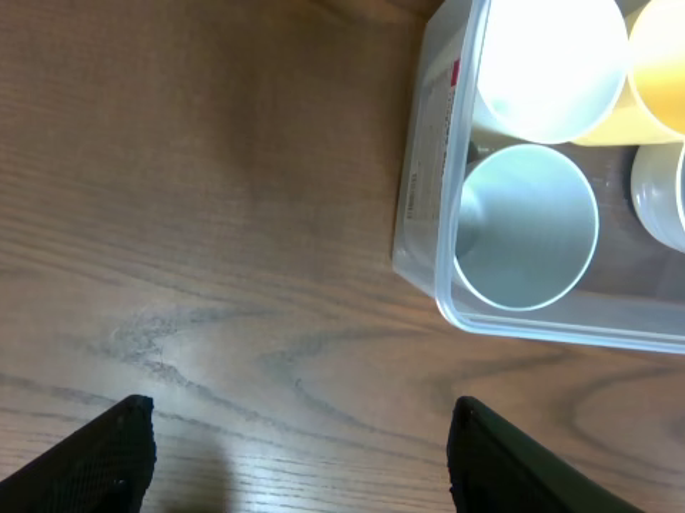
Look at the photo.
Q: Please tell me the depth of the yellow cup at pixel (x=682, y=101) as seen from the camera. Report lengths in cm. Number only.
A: 23.7
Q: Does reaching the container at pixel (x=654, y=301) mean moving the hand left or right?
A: right
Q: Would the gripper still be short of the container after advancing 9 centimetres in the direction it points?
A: yes
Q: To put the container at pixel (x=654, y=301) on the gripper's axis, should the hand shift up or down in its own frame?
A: down
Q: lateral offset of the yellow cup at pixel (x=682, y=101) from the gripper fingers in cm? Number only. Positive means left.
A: -20.1
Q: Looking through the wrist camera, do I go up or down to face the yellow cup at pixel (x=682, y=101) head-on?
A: up
